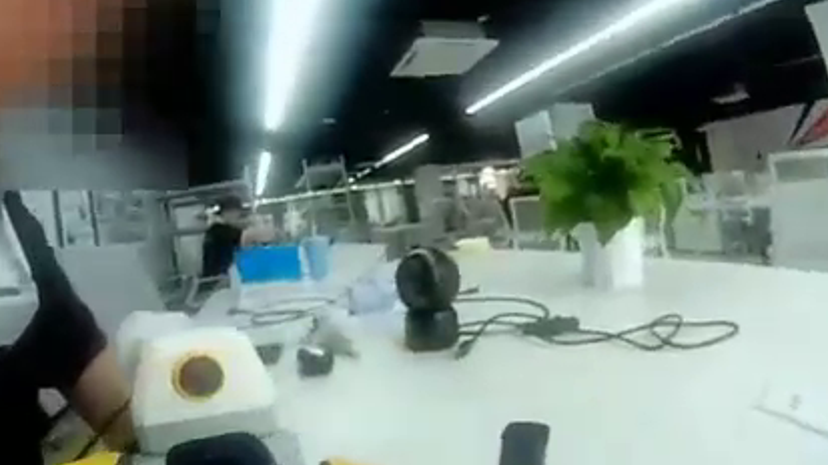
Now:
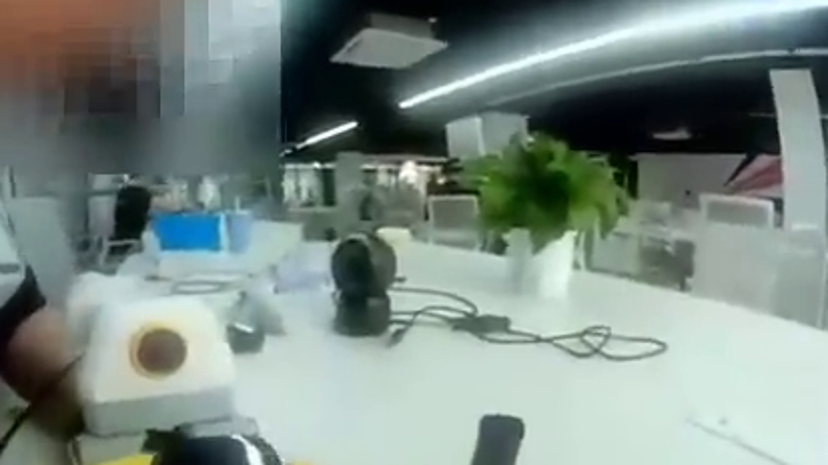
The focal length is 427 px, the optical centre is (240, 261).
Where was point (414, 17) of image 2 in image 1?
[462, 20]
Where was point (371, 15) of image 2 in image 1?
[422, 24]
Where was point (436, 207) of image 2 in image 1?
[517, 210]
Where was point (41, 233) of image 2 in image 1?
[120, 276]
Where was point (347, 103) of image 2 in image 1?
[416, 116]
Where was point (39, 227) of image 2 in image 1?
[119, 270]
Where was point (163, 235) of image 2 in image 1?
[244, 268]
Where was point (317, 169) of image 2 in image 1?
[398, 186]
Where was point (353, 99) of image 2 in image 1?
[421, 111]
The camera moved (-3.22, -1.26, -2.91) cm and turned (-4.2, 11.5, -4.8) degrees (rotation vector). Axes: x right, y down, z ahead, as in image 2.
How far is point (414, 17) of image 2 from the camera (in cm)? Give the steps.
Same point in image 1: (462, 20)
Lens distortion: too large to triangulate
Depth ≈ 311.8 cm
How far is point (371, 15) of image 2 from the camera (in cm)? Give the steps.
Same point in image 1: (422, 24)
Lens distortion: too large to triangulate
Depth ≈ 316.2 cm
